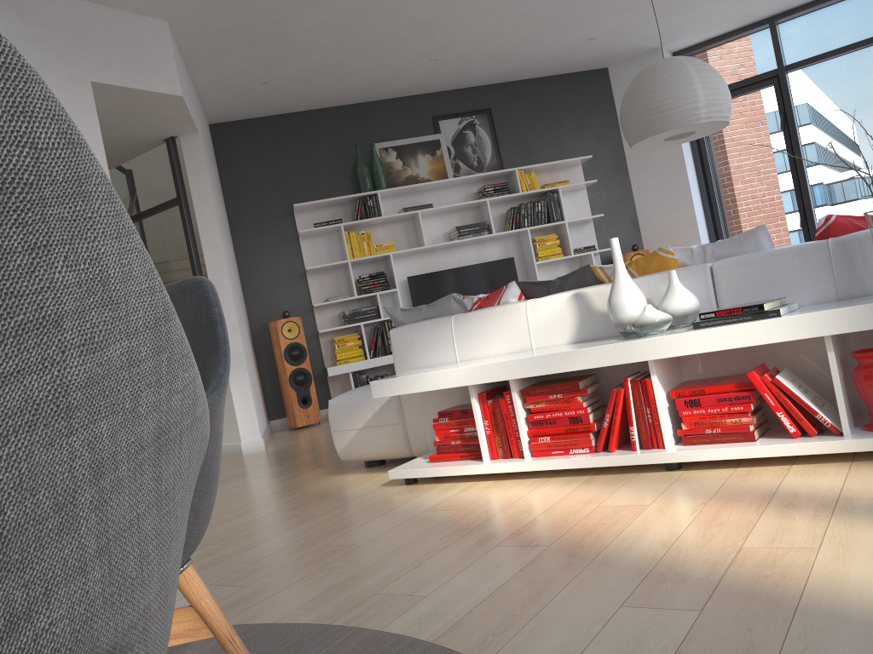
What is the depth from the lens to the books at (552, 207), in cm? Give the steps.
Edges: (550, 191), (555, 221)
Physical span parallel to the image plane ~ 31.6 cm
Apparent span = sqrt((555 - 550)**2 + (221 - 191)**2) = 30 px
Focal length ~ 760 px
Depth = focal length * physical span / apparent span = 760 * 31.6 / 30 = 800.5 cm
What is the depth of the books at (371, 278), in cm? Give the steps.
Edges: (356, 279), (387, 276)
Physical span parallel to the image plane ~ 29.9 cm
Apparent span = sqrt((387 - 356)**2 + (279 - 276)**2) = 31 px
Depth = focal length * physical span / apparent span = 760 * 29.9 / 31 = 733.0 cm
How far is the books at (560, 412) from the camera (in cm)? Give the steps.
Edges: (528, 419), (599, 404)
Physical span parallel to the image plane ~ 30.2 cm
Apparent span = sqrt((599 - 528)**2 + (419 - 404)**2) = 73 px
Depth = focal length * physical span / apparent span = 760 * 30.2 / 73 = 314.4 cm
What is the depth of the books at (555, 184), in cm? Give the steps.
Edges: (542, 186), (569, 181)
Physical span parallel to the image plane ~ 27.9 cm
Apparent span = sqrt((569 - 542)**2 + (186 - 181)**2) = 27 px
Depth = focal length * physical span / apparent span = 760 * 27.9 / 27 = 785.3 cm
